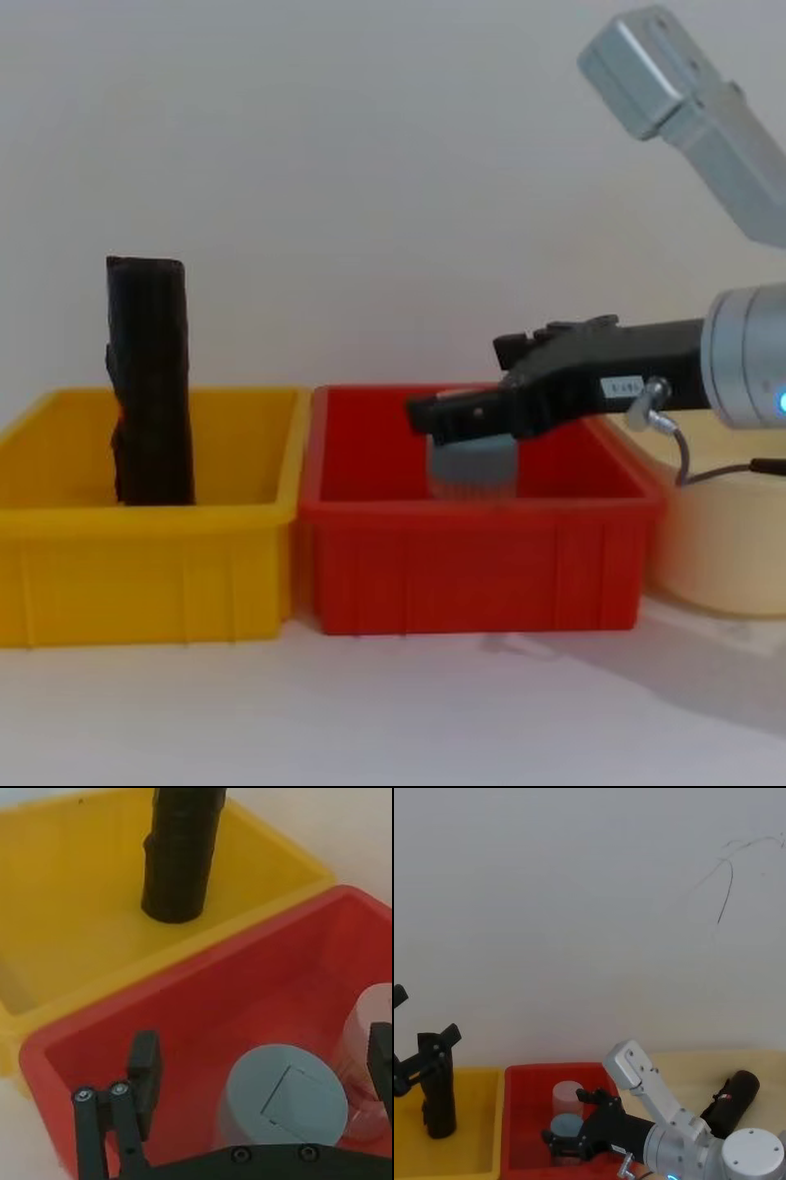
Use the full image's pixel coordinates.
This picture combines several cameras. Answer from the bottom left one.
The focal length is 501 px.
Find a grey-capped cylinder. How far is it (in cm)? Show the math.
Pixel: (282, 1096)
Edge pixels: (223, 1094), (345, 1094)
Span in pixels = 345 − 223 = 122 px
Real span ≈ 4.8 cm
Distance from the camera = focal length × real span ÷ span in pixels = 501 × 4.8 ÷ 122 = 19.7 cm
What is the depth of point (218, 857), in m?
0.410
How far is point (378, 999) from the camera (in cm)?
24.2
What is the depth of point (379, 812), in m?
0.383
